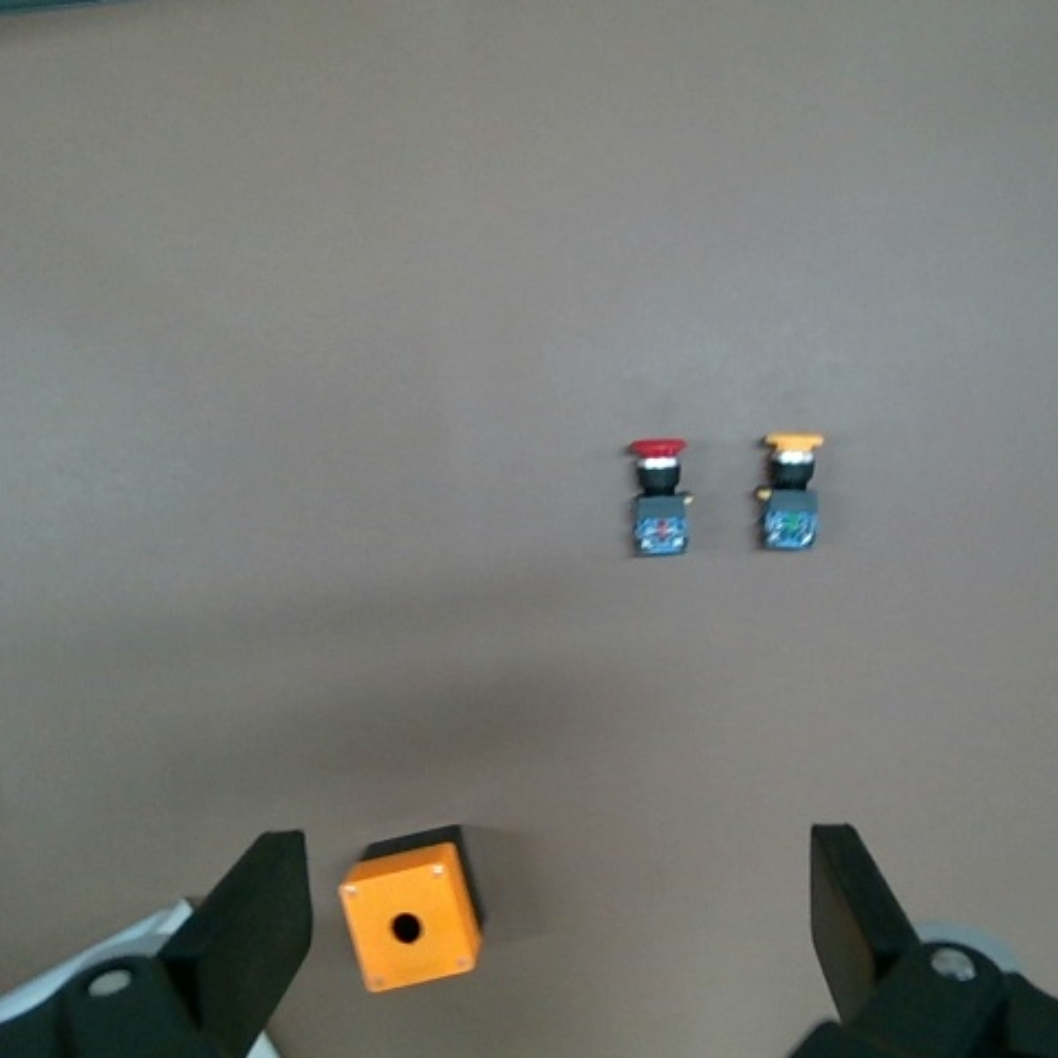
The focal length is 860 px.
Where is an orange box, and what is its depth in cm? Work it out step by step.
Location: (413, 909)
Opposite edges: (349, 925), (474, 895)
Span in the image = sqrt((474 - 349)^2 + (925 - 895)^2) = 129 px
Actual span: about 8.3 cm
Depth = focal length * actual span / span in the image = 860 * 8.3 / 129 = 55.3 cm
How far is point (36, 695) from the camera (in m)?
0.61
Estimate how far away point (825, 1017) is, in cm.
63.1
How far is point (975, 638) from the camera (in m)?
0.61
